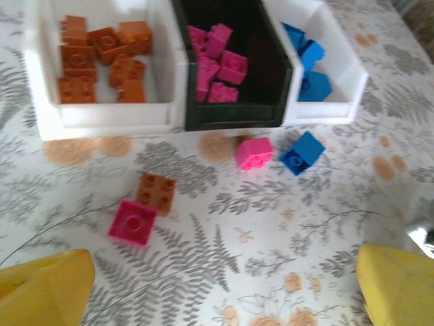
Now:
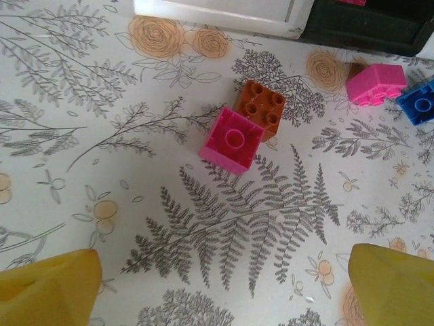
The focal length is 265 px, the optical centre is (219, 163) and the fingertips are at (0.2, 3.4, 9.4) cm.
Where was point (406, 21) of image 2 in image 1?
[263, 106]
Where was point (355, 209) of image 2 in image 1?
[252, 256]
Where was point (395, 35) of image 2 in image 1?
[258, 116]
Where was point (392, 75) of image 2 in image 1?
[260, 146]
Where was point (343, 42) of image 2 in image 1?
[221, 127]
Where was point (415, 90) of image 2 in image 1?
[286, 151]
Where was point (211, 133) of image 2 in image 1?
[113, 223]
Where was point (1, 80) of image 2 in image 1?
out of view
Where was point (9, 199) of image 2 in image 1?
out of view
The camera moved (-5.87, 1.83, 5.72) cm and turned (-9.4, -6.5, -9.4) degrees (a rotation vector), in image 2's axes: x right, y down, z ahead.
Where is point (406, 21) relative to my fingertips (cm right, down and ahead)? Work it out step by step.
Match in image 1: (263, 106)
Lens distortion: small
With the camera's turn undone = (263, 106) rotated by (9.4, 6.5, 9.4) degrees = (311, 68)
Parallax in x = 311 - 406 = -95 px
Pixels from centre = 311 - 219 = 92 px
Depth = (focal length × move right - pixels from centre × move ahead) / parallax = (265 × (-5.87) - 92 × 5.72) / (-95) = (-1555.55 - 526.24) / (-95) = -2081.79 / (-95) = 21.9 cm
Right of the camera ≈ 15.6 cm
Down from the camera ≈ -11.8 cm
From the fingertips = (right, down, depth) - fingertips = (15.6, -11.8, 21.9) - (0.2, 3.4, 9.4) = (15.4, -15.2, 12.5) cm
Would closing now pinch that exact spot? no
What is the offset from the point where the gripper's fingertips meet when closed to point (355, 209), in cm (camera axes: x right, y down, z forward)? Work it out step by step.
Match in image 1: (252, 256)
Lens distortion: small
With the camera's turn undone = (252, 256) rotated by (9.4, 6.5, 9.4) degrees = (269, 217)
Parallax in x = 269 - 355 = -86 px
Pixels from centre = 269 - 219 = 50 px
Depth = (focal length × move right - pixels from centre × move ahead) / parallax = (265 × (-5.87) - 50 × 5.72) / (-86) = (-1555.55 - 286) / (-86) = -1841.55 / (-86) = 21.4 cm
Right of the camera ≈ 11.1 cm
Down from the camera ≈ 3.8 cm
From the fingertips = (right, down, depth) - fingertips = (11.1, 3.8, 21.4) - (0.2, 3.4, 9.4) = (10.9, 0.4, 12.0) cm
Would closing now pinch that exact spot? no
